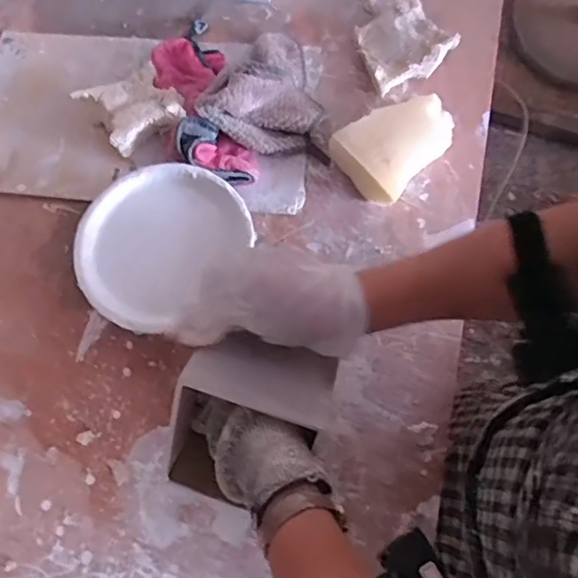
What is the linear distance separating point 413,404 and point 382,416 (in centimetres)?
3.3

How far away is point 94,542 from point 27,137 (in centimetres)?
43.7

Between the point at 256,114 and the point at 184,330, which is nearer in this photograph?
the point at 184,330

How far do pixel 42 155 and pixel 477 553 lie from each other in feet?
1.900

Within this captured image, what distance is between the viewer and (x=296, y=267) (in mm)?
413

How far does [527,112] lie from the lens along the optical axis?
1.336 metres

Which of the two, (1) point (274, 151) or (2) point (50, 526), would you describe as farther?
(1) point (274, 151)

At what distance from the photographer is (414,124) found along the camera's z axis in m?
0.586

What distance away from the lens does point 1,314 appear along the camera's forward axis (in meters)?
0.569

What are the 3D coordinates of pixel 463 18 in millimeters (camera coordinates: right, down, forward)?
(228, -357, 680)

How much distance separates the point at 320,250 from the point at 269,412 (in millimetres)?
238

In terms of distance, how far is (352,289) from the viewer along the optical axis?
16.33 inches

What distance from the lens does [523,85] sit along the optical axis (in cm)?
137.6

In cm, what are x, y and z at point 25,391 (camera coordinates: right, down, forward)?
(-26.3, 9.9, 55.2)

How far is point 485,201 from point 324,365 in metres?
1.043

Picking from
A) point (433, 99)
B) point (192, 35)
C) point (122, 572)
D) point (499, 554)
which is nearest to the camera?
point (499, 554)

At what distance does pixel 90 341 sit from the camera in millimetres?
567

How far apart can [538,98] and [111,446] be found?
1.329m

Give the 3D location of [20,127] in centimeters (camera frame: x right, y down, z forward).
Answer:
(-32.0, -19.4, 62.0)

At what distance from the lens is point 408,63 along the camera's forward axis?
2.033 feet

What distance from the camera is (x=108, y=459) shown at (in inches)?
21.15

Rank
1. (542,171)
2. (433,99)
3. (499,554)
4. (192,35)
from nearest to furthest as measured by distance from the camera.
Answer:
(499,554), (433,99), (192,35), (542,171)

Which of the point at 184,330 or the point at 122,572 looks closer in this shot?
the point at 184,330
